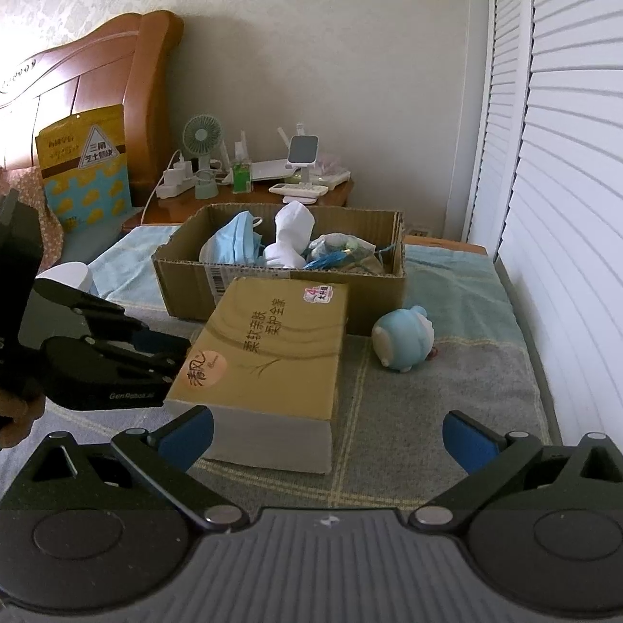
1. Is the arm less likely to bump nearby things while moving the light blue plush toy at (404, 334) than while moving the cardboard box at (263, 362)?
yes
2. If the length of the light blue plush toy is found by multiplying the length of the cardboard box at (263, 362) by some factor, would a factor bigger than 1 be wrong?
yes
